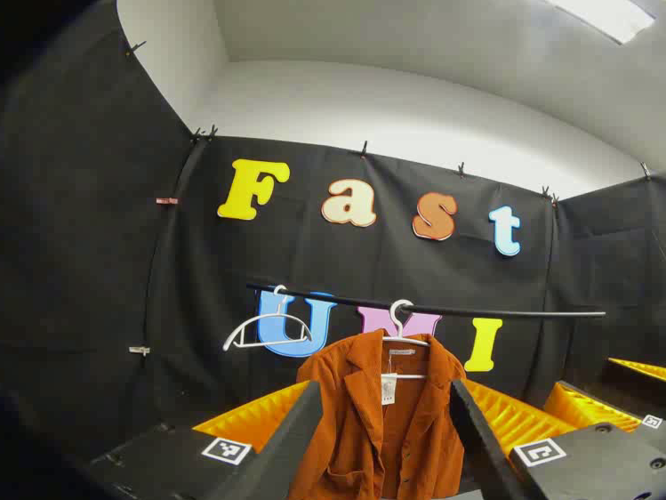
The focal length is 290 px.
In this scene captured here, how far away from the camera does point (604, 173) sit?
150.7cm

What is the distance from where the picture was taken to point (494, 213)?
120.6cm

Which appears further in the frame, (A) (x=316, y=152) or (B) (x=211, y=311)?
(A) (x=316, y=152)

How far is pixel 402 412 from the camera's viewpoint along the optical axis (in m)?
0.578

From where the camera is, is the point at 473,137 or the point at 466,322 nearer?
the point at 466,322

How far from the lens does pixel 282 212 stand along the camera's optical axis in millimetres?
1226

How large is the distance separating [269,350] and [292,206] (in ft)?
2.283

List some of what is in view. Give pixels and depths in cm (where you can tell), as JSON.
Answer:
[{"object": "black rail", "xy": [514, 313], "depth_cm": 43.7}, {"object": "empty white hanger", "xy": [268, 332]}, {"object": "rust-brown corduroy jacket", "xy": [380, 434], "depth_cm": 51.2}]

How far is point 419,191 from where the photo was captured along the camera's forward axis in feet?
4.126

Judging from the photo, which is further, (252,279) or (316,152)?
(316,152)

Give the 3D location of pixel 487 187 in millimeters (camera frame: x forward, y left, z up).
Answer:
(1253, -771, 371)

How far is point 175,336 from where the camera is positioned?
1096mm

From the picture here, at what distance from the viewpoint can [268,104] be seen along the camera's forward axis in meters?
1.824

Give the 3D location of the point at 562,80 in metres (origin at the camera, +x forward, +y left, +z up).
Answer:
(1.273, -1.678, 1.562)

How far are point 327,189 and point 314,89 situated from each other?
1232mm

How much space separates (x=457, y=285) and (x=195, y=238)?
1198 millimetres

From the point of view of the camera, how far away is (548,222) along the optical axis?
118.8cm

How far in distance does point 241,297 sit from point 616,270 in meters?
1.598
